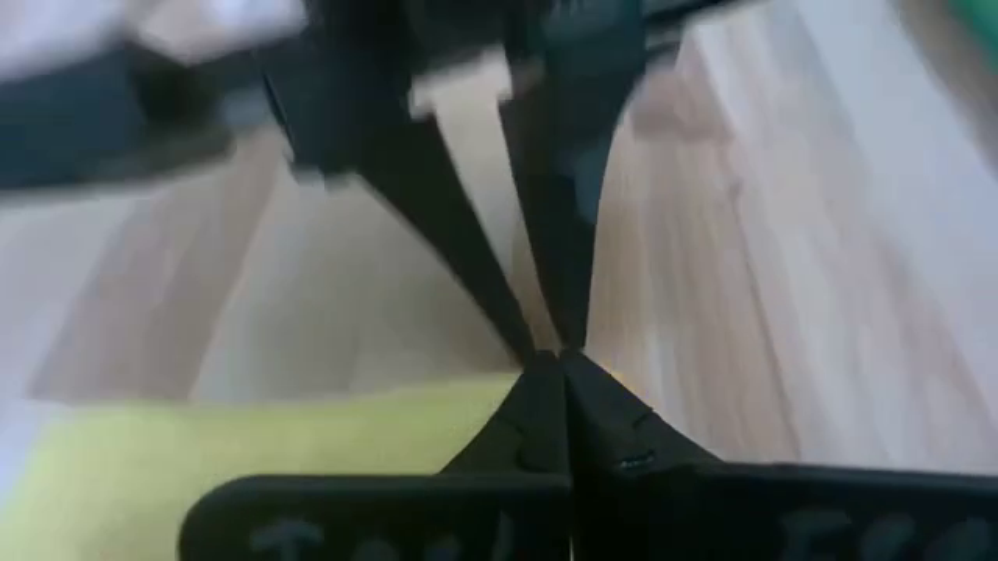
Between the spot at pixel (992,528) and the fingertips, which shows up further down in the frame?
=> The spot at pixel (992,528)
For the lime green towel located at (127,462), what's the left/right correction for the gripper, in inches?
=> Left by 4.2 in
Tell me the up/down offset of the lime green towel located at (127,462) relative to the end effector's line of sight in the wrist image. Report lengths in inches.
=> Down by 1.3 in
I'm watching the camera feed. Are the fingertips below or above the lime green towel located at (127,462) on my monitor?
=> Above
